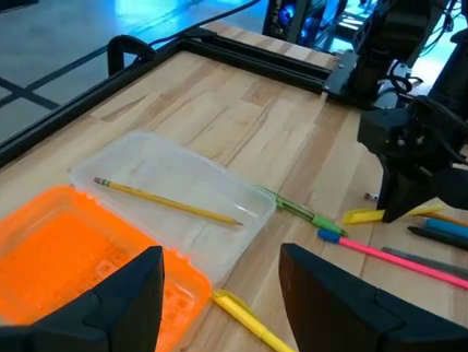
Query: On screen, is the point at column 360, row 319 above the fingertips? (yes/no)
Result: no
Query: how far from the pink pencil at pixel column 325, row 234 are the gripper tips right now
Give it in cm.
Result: 33.8 cm
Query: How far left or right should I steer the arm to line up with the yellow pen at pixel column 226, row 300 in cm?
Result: 2.1 cm right
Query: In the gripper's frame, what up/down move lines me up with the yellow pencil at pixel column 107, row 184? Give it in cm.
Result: 7.7 cm down
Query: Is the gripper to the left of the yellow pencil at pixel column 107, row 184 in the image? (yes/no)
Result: no
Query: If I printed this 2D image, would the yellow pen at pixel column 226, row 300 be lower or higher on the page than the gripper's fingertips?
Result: lower
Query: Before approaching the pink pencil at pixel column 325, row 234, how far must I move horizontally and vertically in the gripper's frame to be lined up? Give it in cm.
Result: 14.4 cm right / 12.4 cm down
